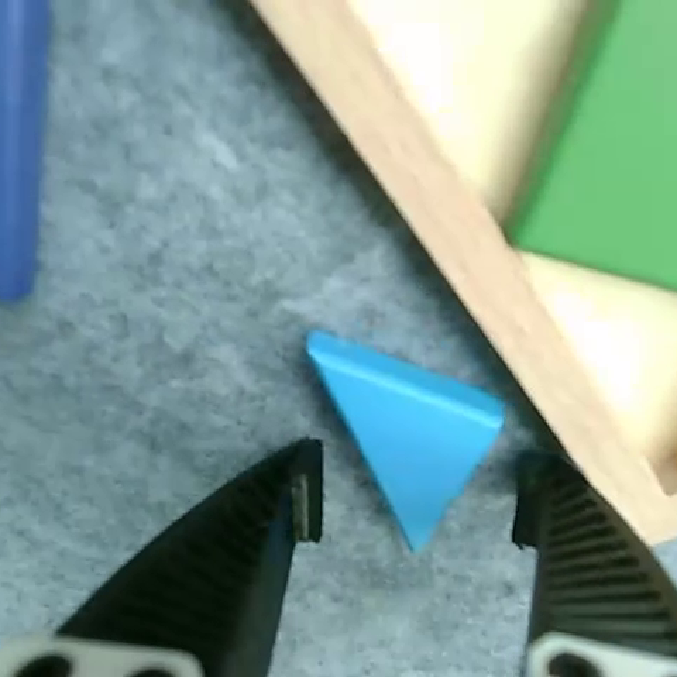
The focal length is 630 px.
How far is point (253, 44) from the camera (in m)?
0.08
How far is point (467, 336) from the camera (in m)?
0.10
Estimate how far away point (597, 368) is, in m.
0.10
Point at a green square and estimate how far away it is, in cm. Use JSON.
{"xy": [666, 169], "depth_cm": 7.9}
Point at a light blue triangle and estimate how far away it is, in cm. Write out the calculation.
Position in the image: (412, 425)
Opposite edges: (357, 445), (469, 385)
Size in the image = sqrt((469 - 357)**2 + (445 - 385)**2) = 127 px
Actual size ~ 2.1 cm
Distance from the camera = focal length * actual size / size in the image = 630 * 2.1 / 127 = 10.4 cm
